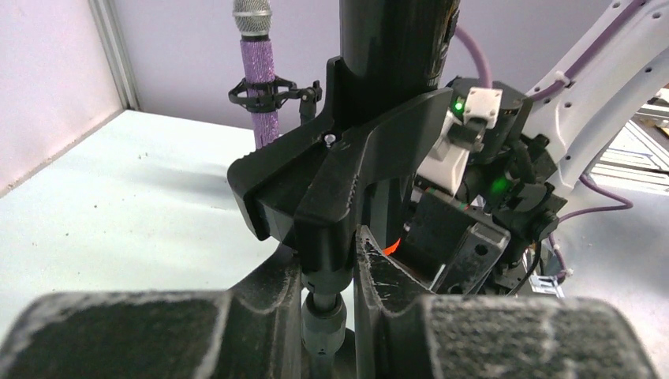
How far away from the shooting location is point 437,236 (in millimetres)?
239

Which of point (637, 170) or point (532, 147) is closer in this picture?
point (532, 147)

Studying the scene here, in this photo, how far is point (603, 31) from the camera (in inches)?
12.08

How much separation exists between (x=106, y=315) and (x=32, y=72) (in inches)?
29.13

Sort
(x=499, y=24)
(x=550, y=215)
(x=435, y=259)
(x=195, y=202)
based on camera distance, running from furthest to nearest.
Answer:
(x=499, y=24)
(x=195, y=202)
(x=550, y=215)
(x=435, y=259)

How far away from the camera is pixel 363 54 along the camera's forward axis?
10.9 centimetres

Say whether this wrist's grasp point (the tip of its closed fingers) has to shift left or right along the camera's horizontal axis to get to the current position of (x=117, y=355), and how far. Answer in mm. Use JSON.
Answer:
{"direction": "left", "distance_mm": 18}

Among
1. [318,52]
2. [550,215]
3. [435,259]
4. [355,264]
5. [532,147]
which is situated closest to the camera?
[355,264]

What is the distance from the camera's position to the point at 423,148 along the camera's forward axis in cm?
13.1

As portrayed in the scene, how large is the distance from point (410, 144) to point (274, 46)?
0.639m

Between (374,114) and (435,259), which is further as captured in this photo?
(435,259)

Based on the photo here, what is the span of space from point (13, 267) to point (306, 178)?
1.696ft

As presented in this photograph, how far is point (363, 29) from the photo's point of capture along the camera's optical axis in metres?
0.105

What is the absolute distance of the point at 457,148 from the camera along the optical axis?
207 millimetres

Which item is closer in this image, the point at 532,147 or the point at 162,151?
the point at 532,147

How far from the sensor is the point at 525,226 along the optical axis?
42.4 cm

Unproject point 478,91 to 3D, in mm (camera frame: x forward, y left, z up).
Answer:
(198, -83, 57)

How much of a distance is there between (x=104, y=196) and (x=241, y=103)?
27.9 cm

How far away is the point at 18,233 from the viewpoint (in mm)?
460

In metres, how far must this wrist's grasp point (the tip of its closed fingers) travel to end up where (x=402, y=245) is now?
0.138

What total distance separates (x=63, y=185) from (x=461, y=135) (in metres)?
0.617

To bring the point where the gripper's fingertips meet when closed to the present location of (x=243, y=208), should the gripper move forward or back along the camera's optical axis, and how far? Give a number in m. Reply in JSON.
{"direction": "back", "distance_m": 0.048}

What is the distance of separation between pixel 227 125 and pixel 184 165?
22.3 cm

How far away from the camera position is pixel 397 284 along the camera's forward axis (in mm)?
82

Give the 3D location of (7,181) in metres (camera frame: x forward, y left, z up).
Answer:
(0.537, 0.526, 0.014)

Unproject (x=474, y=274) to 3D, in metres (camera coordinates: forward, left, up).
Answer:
(0.210, -0.085, -0.053)

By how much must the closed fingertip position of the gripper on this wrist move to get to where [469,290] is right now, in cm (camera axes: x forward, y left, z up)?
(6.5, -8.6, -4.4)
